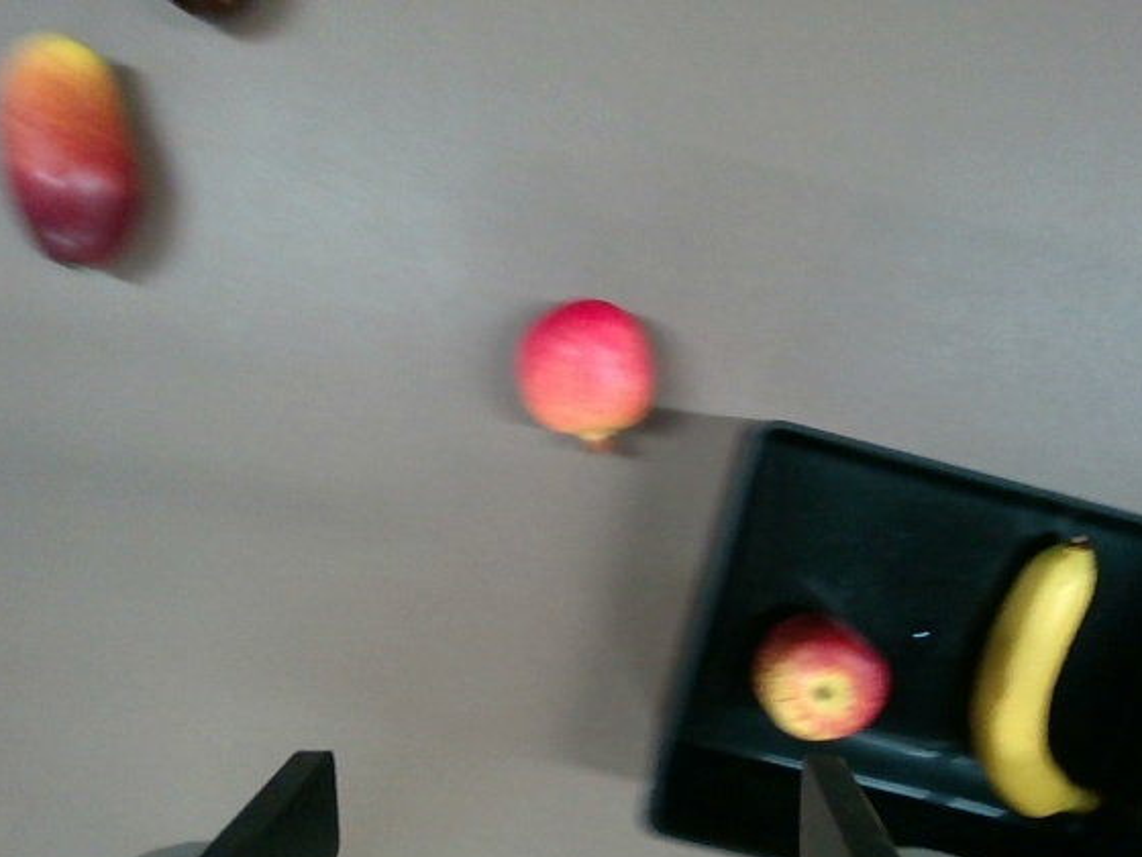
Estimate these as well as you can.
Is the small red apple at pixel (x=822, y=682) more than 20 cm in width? Nope
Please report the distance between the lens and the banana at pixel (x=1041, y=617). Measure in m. 0.470 m
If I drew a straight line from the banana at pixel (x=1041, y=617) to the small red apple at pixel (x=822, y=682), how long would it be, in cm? 14.1 cm
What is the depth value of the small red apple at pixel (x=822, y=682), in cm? 45.3 cm
